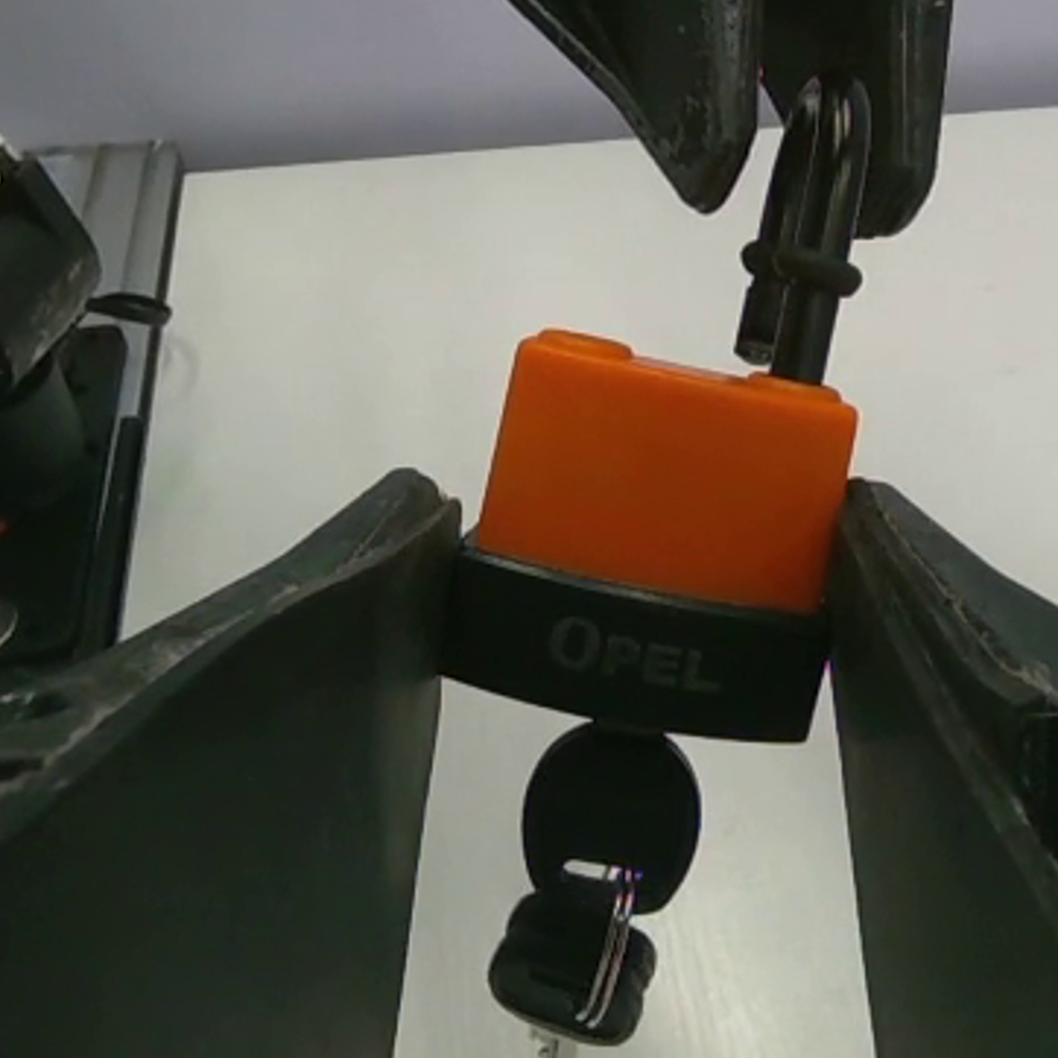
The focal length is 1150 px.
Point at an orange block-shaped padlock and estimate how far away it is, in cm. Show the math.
Location: (644, 472)
Edges: (500, 438), (837, 511)
Apparent span = sqrt((837 - 500)^2 + (511 - 438)^2) = 345 px
Physical span ≈ 4.0 cm
Depth = focal length * physical span / apparent span = 1150 * 4.0 / 345 = 13.3 cm
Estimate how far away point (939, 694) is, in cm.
9.2
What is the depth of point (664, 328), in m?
0.616
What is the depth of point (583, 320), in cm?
62.0
